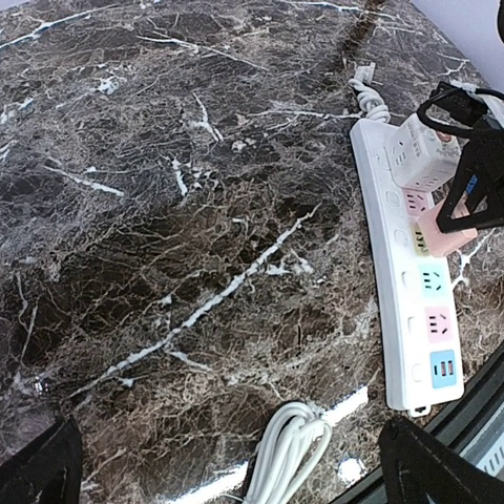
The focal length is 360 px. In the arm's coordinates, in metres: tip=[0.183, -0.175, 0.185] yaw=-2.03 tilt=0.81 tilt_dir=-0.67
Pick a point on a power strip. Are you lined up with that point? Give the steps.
Power strip: at (419, 320)
Where the gripper would land if lowered vertically: (184, 408)
Error right in the picture ≈ 0.201 m
Error up in the picture ≈ 0.063 m
Picture right, in the arm's axes = (cos(yaw), sin(yaw)) = (cos(-2.03), sin(-2.03)) = (-0.443, -0.896)
Picture up, in the arm's axes = (-sin(yaw), cos(yaw)) = (0.896, -0.443)
Move = error right × picture right + error up × picture up = 0.201 × (-0.443, -0.896) + 0.063 × (0.896, -0.443) = (-0.033, -0.208) m
New position = tip + move = (0.183, -0.175) + (-0.033, -0.208) = (0.150, -0.383) m
Length of the move = √((-0.033)² + (-0.208)²) = 0.211 m
Lined up (within 0.02 m)? 0.211 ≥ 0.02, so no
